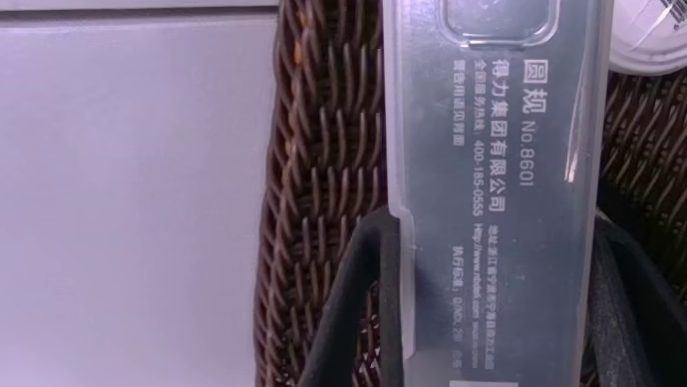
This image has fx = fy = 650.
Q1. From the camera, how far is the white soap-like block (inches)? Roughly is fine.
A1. Can't see any white soap-like block.

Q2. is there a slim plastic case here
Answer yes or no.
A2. Yes.

